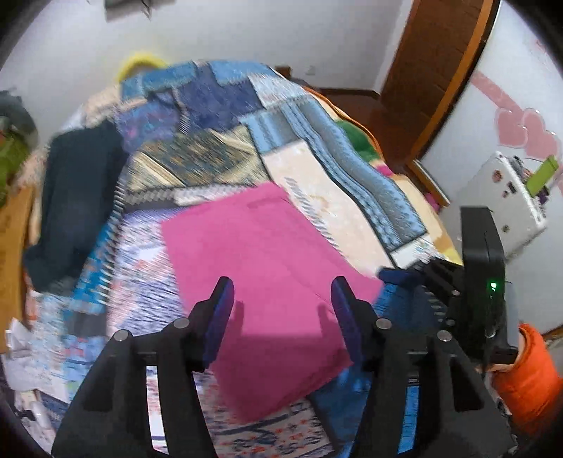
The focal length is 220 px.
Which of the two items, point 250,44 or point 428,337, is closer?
point 428,337

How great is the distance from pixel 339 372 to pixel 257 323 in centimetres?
7.9

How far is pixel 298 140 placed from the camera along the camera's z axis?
411 millimetres

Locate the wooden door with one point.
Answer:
(436,70)

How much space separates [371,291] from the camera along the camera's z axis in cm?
21.0

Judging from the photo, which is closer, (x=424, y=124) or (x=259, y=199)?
(x=259, y=199)

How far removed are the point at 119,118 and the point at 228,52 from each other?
1.079 m

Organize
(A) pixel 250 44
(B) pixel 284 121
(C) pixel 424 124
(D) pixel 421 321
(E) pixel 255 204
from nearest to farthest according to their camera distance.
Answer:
1. (D) pixel 421 321
2. (E) pixel 255 204
3. (B) pixel 284 121
4. (A) pixel 250 44
5. (C) pixel 424 124

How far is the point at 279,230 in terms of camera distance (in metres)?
0.254

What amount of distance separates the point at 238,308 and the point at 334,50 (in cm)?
199.1

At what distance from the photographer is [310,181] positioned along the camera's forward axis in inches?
13.98

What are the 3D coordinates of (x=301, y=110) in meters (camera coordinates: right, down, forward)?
(0.044, -0.268, 0.447)

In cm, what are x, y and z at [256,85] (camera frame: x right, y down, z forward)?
(-6.9, -37.7, 48.4)

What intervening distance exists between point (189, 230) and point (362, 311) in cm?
21.9

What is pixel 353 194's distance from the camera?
0.317 metres

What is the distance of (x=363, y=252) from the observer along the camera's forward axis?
26.2 cm

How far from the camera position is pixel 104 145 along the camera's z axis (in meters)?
0.278

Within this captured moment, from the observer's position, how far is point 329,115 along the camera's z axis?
1.438ft
